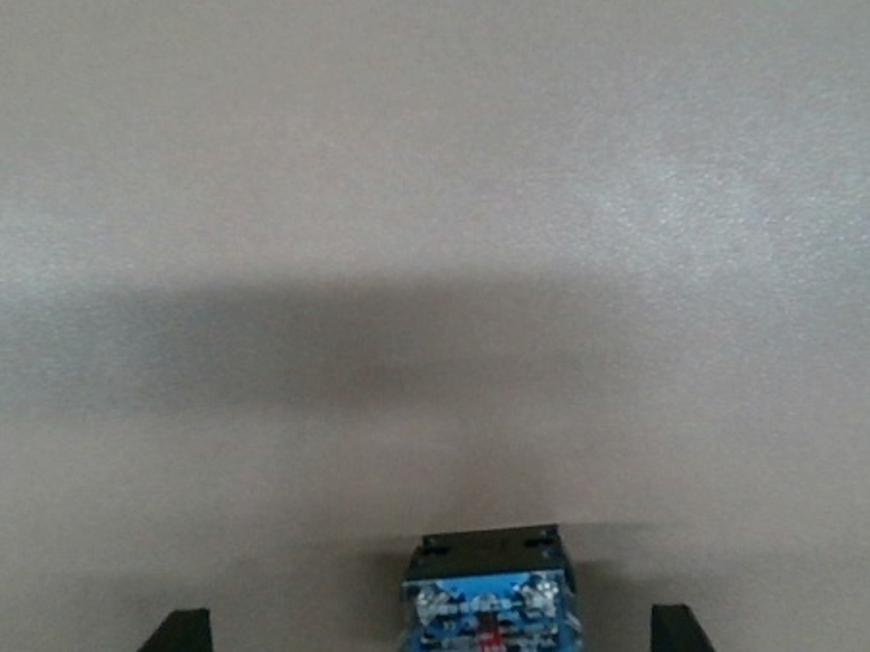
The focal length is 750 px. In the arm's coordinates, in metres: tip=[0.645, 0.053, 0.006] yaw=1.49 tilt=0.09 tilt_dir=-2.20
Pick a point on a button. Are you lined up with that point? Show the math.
Button: pixel (492, 645)
Spot straight below the gripper: (431, 620)
Offset right in the picture ≈ 0.015 m
Offset up in the picture ≈ 0.001 m
Picture right, in the arm's axes = (cos(yaw), sin(yaw)) = (cos(1.49), sin(1.49)) = (0.081, 0.997)
Picture up, in the arm's axes = (-sin(yaw), cos(yaw)) = (-0.997, 0.081)
Move = offset right × picture right + offset up × picture up = 0.015 × (0.081, 0.997) + 0.001 × (-0.997, 0.081) = (0.000, 0.015) m
Target = tip + move = (0.645, 0.053) + (0.000, 0.015) = (0.645, 0.068) m
Distance to move = √(0.000² + 0.015²) = 0.015 m
Lined up (within 0.02 m)? 0.015 < 0.02, so yes
